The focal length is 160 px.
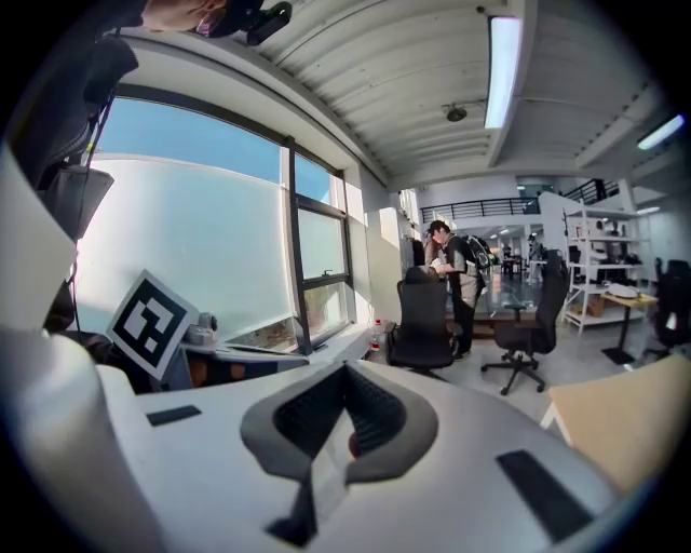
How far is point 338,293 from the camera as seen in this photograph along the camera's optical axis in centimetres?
214.5

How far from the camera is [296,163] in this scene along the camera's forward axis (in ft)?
4.828

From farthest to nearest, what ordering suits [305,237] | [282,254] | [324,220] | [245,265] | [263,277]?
[324,220] → [305,237] → [282,254] → [263,277] → [245,265]

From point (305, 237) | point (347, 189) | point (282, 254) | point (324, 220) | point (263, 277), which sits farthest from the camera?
point (347, 189)

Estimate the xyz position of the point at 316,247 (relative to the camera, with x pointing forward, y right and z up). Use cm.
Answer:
(170.8, -31.7, 33.3)

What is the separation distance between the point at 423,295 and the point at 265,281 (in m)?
1.436

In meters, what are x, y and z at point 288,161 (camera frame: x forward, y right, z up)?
(1.268, -0.533, 1.088)

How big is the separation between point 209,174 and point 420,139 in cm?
240.6

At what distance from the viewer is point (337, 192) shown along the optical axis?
2034 mm

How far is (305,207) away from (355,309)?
4.629 ft

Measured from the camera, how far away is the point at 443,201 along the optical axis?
4911 mm

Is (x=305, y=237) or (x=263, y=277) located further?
(x=305, y=237)

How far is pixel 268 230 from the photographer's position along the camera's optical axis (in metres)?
1.253

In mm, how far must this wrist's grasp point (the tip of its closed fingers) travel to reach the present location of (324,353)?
1521

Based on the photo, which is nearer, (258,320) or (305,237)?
(258,320)

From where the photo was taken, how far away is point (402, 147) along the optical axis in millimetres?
1871

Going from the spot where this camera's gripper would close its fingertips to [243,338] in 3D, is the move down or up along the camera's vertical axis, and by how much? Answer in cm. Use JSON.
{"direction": "down", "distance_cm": 40.3}

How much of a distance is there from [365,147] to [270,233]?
69.29 inches

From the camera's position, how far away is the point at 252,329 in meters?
1.107

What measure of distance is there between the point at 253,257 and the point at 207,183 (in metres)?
0.637

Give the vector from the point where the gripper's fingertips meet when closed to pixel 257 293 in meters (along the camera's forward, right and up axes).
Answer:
(1.071, -0.688, -0.059)

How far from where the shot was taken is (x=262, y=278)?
122.1 cm

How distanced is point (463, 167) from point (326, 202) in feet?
7.539

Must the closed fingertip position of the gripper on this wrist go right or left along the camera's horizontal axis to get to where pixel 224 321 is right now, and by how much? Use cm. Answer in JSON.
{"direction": "left", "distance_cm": 83.5}

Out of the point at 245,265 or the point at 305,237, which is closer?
the point at 245,265

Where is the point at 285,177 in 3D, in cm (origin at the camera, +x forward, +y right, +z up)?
(130.1, -55.8, 93.0)

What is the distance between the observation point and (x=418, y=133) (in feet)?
5.112
